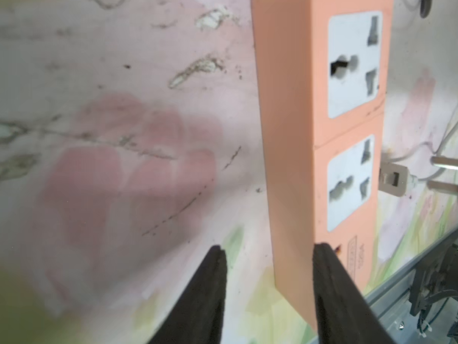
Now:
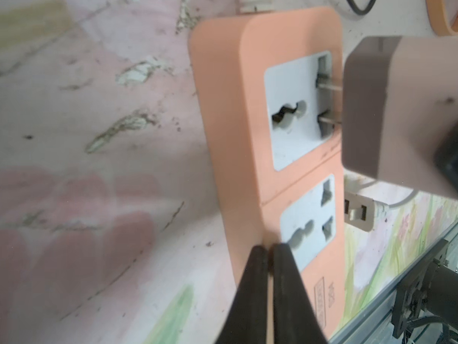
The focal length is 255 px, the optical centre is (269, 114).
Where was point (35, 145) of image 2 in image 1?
[131, 75]
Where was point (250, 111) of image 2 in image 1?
[314, 55]
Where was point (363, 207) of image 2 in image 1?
[396, 173]
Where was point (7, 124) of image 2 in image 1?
[112, 52]
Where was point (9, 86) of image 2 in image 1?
[116, 19]
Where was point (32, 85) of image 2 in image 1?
[132, 20]
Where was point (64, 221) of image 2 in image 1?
[149, 147]
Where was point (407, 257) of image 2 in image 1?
[427, 238]
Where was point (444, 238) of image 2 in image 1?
out of view
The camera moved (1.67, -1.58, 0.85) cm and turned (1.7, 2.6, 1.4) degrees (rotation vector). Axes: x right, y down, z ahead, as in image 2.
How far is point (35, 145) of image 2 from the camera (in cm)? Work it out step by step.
Match in image 1: (131, 75)
Lens distortion: small
Corrected for the turn = (131, 75) rotated by (-1.7, -2.6, -1.4) degrees = (115, 85)
Parallax in x = 115 - 35 = 80 px
Pixels from centre = 115 - 269 = -154 px
Depth = (focal length · move right - pixels from centre · move ahead) / parallax = (255 · 1.67 - (-154) · 0.85) / 80 = (425.85 - (-130.9)) / 80 = 556.75 / 80 = 7.0 cm
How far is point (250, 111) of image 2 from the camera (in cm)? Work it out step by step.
Match in image 1: (314, 55)
Lens distortion: small
Corrected for the turn = (314, 55) rotated by (-1.7, -2.6, -1.4) degrees = (301, 62)
Parallax in x = 301 - 250 = 51 px
Pixels from centre = 301 - 269 = 32 px
Depth = (focal length · move right - pixels from centre · move ahead) / parallax = (255 · 1.67 - 32 · 0.85) / 51 = (425.85 - 27.2) / 51 = 398.65 / 51 = 7.8 cm
